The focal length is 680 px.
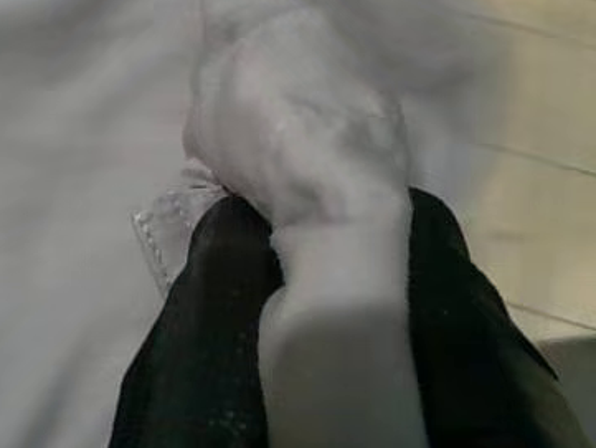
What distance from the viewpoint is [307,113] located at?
7.1 cm

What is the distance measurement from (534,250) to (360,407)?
0.822 meters

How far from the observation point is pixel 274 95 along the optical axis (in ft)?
0.245

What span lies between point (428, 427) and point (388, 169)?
0.024m

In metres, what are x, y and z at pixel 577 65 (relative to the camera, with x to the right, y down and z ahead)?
(0.371, -0.212, 0.894)

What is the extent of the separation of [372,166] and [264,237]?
0.013 meters

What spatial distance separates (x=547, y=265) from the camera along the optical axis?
831mm

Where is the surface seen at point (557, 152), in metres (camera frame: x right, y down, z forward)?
(0.328, -0.091, 0.860)

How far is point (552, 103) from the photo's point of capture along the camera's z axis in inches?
34.46

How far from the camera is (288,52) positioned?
8.0 cm

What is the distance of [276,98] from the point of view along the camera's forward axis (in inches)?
2.91

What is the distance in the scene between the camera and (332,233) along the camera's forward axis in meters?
0.064

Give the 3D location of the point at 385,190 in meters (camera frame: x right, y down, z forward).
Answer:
(0.008, -0.003, 0.065)

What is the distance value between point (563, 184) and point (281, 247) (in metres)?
0.855

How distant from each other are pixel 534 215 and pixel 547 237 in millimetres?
30

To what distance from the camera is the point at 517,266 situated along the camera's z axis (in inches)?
32.56

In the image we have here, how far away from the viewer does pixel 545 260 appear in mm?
831
